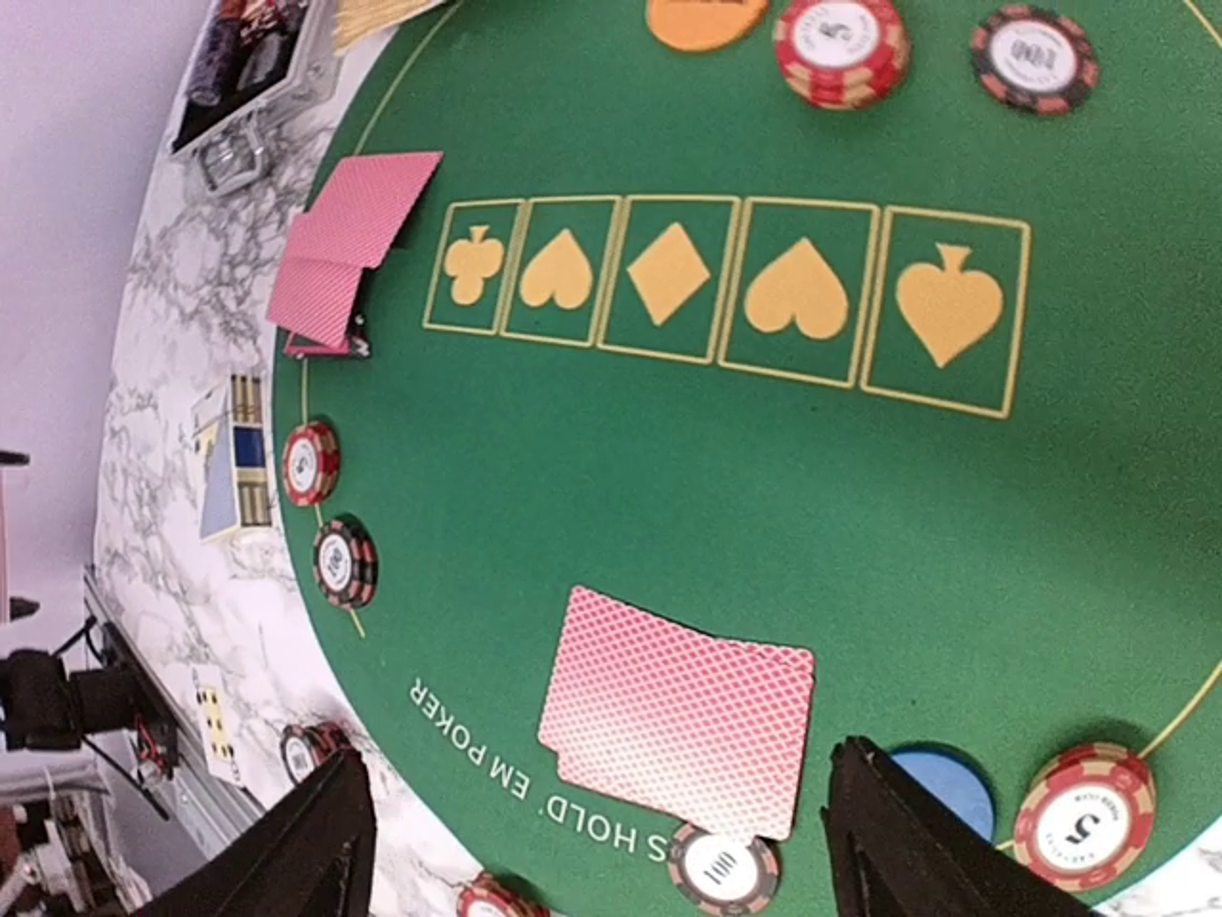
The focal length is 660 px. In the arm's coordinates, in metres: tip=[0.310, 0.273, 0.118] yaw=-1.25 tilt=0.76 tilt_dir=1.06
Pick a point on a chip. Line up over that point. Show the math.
Chip: at (728, 877)
Going straight down, the gripper lands at: (793, 653)
Gap right in the image ≈ -0.017 m
Gap up in the image ≈ -0.081 m
Image right, in the arm's axes = (cos(yaw), sin(yaw)) = (cos(-1.25), sin(-1.25)) = (0.315, -0.949)
Image up, in the arm's axes = (-sin(yaw), cos(yaw)) = (0.949, 0.315)
Move = gap right × image right + gap up × image up = -0.017 × (0.315, -0.949) + (-0.081) × (0.949, 0.315) = (-0.082, -0.009) m
Goal = tip + move = (0.310, 0.273) + (-0.082, -0.009) = (0.228, 0.264) m
Distance to move = √((-0.082)² + (-0.009)²) = 0.082 m
Lined up before the move (within 0.02 m)? 0.082 ≥ 0.02, so no
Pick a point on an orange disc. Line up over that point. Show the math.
Orange disc: at (694, 27)
Going straight down, the gripper lands at: (793, 653)
Gap right in the image ≈ -0.018 m
Gap up in the image ≈ 0.215 m
Image right, in the arm's axes = (cos(yaw), sin(yaw)) = (cos(-1.25), sin(-1.25)) = (0.315, -0.949)
Image up, in the arm's axes = (-sin(yaw), cos(yaw)) = (0.949, 0.315)
Move = gap right × image right + gap up × image up = -0.018 × (0.315, -0.949) + 0.215 × (0.949, 0.315) = (0.198, 0.085) m
Goal = tip + move = (0.310, 0.273) + (0.198, 0.085) = (0.508, 0.358) m
Distance to move = √(0.198² + 0.085²) = 0.215 m
Lined up before the move (within 0.02 m)? 0.215 ≥ 0.02, so no
